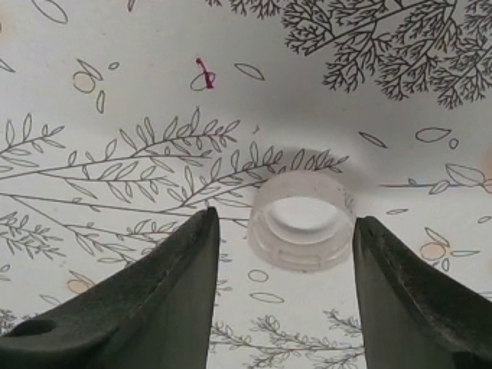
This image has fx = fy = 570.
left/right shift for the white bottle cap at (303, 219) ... 0.2 inches right.
